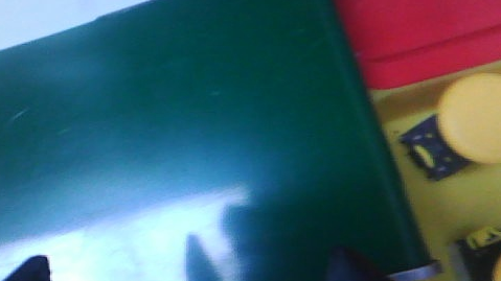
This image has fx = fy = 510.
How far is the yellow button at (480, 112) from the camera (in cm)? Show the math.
True span ~ 3.6 cm
Opposite edges: (480, 73), (480, 162)
Span in the image = 162 - 73 = 89 px
Depth = focal length * true span / span in the image = 510 * 3.6 / 89 = 20.6 cm
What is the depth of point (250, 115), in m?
0.232
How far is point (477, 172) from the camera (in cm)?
27.7
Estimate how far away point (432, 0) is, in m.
0.292
